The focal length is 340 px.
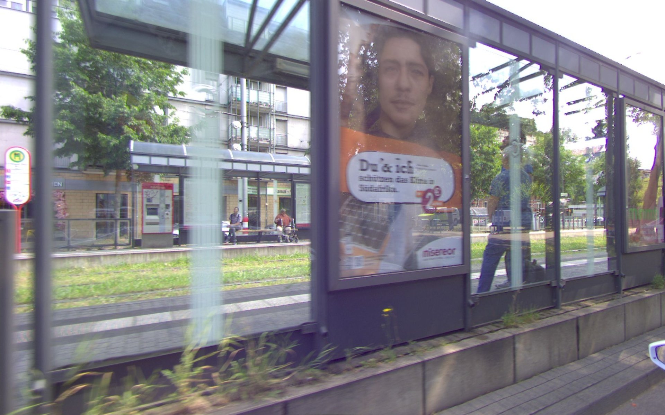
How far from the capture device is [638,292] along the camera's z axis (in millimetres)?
4041

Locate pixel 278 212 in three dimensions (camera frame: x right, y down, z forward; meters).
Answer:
(-2.16, 0.10, 13.00)

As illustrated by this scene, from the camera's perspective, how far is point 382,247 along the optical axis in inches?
95.9

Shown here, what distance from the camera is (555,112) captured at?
3524mm

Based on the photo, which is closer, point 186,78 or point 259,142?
point 186,78

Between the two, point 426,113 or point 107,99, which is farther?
point 426,113

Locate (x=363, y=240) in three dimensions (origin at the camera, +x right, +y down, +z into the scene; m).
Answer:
(0.19, 0.20, 2.35)

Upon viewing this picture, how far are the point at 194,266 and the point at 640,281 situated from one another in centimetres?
855

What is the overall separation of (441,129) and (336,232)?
3.99 feet

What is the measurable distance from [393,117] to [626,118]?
3.93 meters

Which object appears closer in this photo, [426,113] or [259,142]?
[426,113]

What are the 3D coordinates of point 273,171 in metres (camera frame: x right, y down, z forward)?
(-2.44, -1.46, 13.43)

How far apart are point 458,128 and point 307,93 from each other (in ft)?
4.44

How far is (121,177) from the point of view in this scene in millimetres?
23153

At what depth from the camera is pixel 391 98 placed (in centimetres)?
242

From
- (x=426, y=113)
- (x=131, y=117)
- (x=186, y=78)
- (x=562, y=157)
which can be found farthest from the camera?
(x=562, y=157)

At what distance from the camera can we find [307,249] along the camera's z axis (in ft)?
37.6

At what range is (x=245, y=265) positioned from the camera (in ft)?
27.6

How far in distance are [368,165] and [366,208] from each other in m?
0.29

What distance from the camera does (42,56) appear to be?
57.3 inches

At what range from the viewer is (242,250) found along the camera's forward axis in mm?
10481

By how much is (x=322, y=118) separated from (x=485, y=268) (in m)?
2.51

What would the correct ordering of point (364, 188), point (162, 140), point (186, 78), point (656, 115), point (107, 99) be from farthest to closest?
point (162, 140) > point (656, 115) > point (364, 188) > point (186, 78) > point (107, 99)
